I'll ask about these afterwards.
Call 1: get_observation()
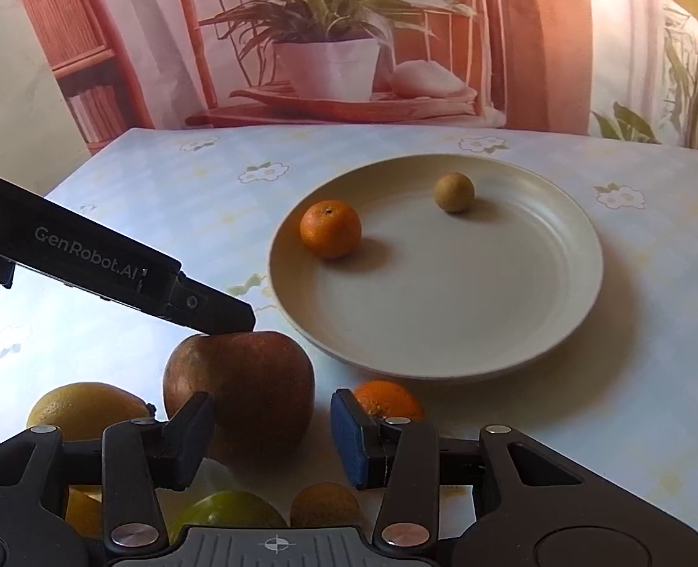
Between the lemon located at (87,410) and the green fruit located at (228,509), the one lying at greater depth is the lemon.
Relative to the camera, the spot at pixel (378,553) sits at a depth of 5.6 centimetres.
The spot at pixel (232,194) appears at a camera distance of 38.5 centimetres.
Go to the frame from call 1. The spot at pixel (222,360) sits 16.7 centimetres from the camera.
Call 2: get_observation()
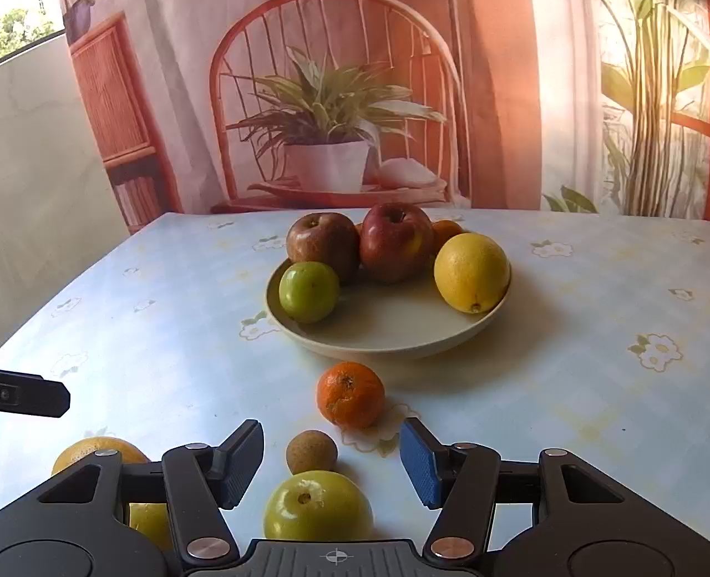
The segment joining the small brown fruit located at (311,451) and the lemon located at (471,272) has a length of 15.7 centimetres.
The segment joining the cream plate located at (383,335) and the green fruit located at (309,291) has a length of 6.2 centimetres.
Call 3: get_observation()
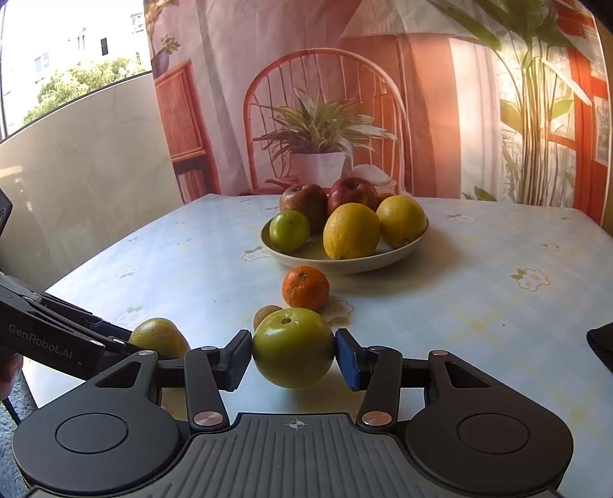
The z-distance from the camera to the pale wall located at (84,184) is 85.7 centimetres.
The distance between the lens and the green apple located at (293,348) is 12.4 centimetres.
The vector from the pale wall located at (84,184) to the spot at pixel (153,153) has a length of 30.6 centimetres.
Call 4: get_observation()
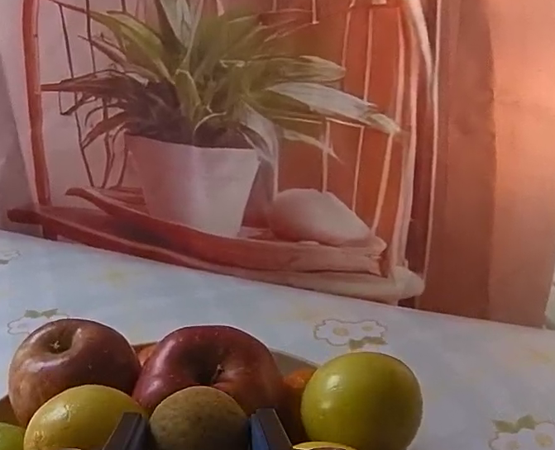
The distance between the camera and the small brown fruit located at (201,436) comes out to 12.6 centimetres.
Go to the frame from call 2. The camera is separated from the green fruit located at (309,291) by 29.9 centimetres.
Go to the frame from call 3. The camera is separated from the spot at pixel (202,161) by 78.3 centimetres.
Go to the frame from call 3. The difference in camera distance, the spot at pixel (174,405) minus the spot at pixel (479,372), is 9.4 centimetres.
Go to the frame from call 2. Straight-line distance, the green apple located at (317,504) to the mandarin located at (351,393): 7.6 centimetres.
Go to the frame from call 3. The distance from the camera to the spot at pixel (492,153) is 44.5 centimetres.
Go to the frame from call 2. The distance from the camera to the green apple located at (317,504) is 14.8 centimetres.
